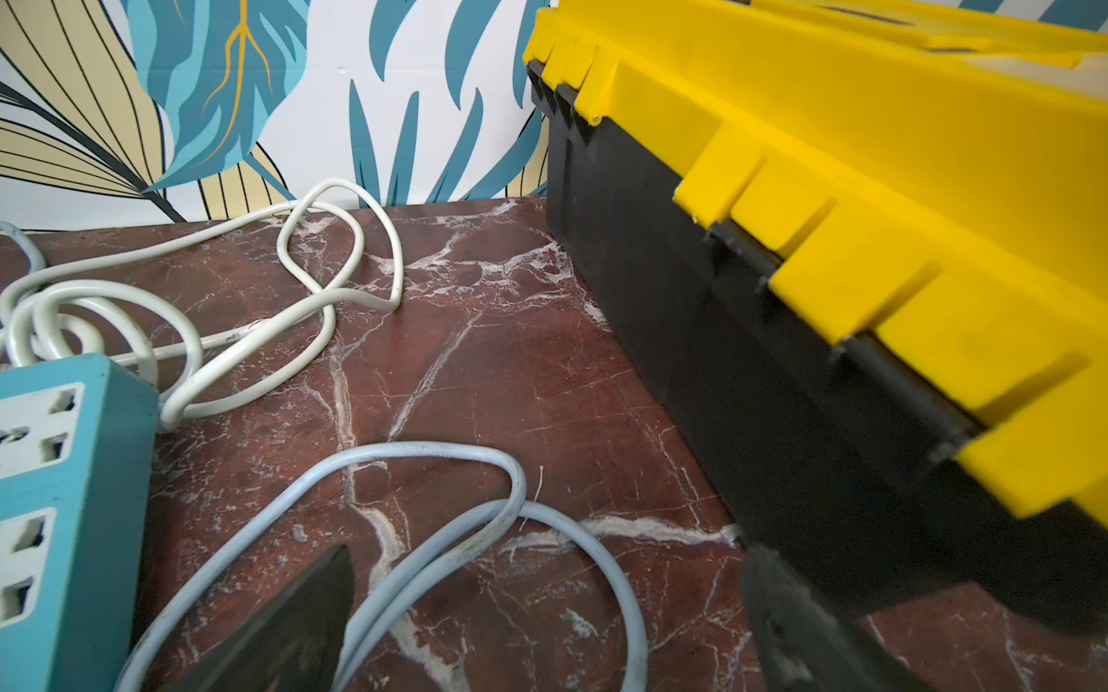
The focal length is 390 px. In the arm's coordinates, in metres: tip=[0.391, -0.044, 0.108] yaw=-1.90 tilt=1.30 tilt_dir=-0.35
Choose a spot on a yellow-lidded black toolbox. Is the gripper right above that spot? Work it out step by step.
Yellow-lidded black toolbox: at (839, 239)
Going straight down, the gripper lands at: (534, 656)
Error right in the image ≈ 0.074 m
Error up in the image ≈ 0.057 m
Image right, in the arm's axes = (cos(yaw), sin(yaw)) = (cos(-1.90), sin(-1.90)) = (-0.323, -0.946)
Image up, in the arm's axes = (-sin(yaw), cos(yaw)) = (0.946, -0.323)
Move = error right × image right + error up × image up = 0.074 × (-0.323, -0.946) + 0.057 × (0.946, -0.323) = (0.030, -0.088) m
Target = tip + move = (0.391, -0.044) + (0.030, -0.088) = (0.421, -0.132) m
Length of the move = √(0.030² + (-0.088)²) = 0.093 m
Lined up (within 0.02 m)? 0.093 ≥ 0.02, so no
